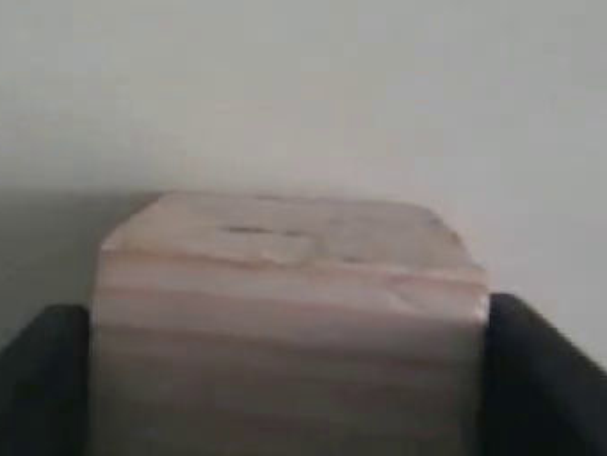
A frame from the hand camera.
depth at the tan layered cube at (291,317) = 11 cm.
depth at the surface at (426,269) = 11 cm.
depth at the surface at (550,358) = 10 cm.
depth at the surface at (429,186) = 16 cm.
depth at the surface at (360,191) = 16 cm.
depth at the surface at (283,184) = 16 cm.
